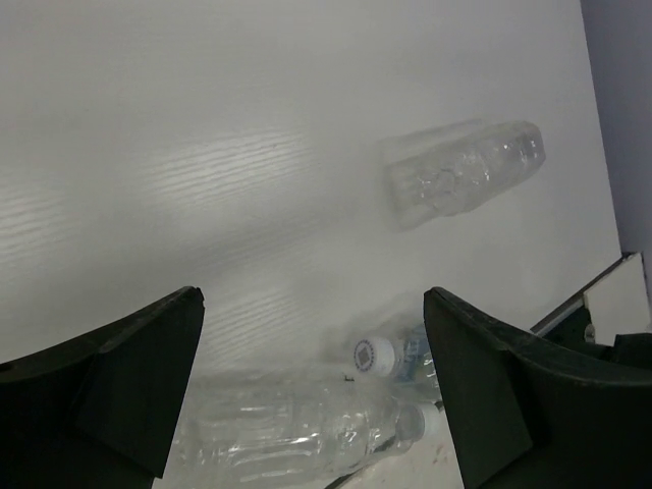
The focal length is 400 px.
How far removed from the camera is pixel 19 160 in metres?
0.214

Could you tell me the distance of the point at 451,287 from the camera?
16.07 inches

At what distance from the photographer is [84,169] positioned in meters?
0.230

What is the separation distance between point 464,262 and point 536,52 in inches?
12.37

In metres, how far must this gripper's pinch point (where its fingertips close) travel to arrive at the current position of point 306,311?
0.165

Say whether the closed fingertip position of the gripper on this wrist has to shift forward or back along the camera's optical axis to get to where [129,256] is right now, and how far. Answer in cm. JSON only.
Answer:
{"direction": "forward", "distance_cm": 9.3}

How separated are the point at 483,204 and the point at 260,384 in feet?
1.010

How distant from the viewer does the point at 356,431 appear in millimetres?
291

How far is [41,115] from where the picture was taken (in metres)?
0.219

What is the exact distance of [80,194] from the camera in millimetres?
229

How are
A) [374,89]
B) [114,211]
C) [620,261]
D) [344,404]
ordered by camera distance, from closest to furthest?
[114,211] → [344,404] → [374,89] → [620,261]

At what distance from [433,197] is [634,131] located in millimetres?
433

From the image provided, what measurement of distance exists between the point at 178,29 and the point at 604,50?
2.102ft

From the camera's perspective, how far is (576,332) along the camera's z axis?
528 millimetres

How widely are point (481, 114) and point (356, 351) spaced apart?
304mm

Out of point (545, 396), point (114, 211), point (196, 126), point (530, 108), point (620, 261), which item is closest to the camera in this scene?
point (545, 396)

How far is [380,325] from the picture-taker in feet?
1.159

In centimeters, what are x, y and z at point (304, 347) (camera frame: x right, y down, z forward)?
(-1.9, 7.6, 31.0)

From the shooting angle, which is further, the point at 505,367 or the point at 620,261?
the point at 620,261

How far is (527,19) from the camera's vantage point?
1.660ft

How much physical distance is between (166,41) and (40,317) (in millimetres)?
186

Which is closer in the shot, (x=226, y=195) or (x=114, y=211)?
(x=114, y=211)

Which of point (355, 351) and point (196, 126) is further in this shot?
point (355, 351)

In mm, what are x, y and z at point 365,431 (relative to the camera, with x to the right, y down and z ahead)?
(27, 134, 293)

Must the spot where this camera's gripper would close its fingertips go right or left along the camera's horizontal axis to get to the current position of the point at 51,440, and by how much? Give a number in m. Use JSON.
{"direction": "left", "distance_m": 0.043}

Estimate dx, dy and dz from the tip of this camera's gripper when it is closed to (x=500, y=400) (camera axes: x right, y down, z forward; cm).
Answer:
(4.3, 1.6, -6.4)

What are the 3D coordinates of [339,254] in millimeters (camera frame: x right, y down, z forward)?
(9, 3, 331)
